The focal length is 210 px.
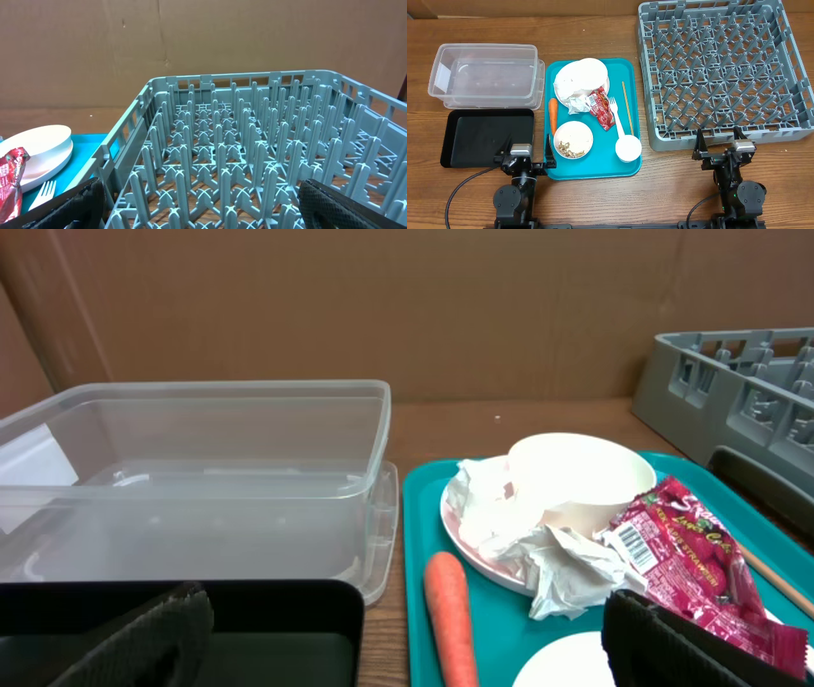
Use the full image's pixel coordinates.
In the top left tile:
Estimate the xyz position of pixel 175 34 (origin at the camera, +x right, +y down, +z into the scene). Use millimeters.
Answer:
(-69, -210, 548)

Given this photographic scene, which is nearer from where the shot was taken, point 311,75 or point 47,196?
point 47,196

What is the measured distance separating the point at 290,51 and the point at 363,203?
395 millimetres

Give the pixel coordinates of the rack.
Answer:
(255, 140)

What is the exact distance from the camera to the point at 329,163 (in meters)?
0.29

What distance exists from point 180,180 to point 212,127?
0.26 metres

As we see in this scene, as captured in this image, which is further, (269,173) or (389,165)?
(389,165)

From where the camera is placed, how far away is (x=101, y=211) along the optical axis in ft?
0.31

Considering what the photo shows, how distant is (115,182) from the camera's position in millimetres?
302

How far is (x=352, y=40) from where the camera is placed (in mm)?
529

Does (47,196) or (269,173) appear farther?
(47,196)

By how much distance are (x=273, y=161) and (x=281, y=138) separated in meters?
0.05

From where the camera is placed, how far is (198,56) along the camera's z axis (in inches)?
22.41

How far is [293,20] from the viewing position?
20.40 inches

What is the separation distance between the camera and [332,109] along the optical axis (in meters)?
0.46

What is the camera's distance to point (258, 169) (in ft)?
0.98

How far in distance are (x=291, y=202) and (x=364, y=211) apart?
0.799ft

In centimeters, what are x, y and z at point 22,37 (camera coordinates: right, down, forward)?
(-50.6, -21.5, 57.6)
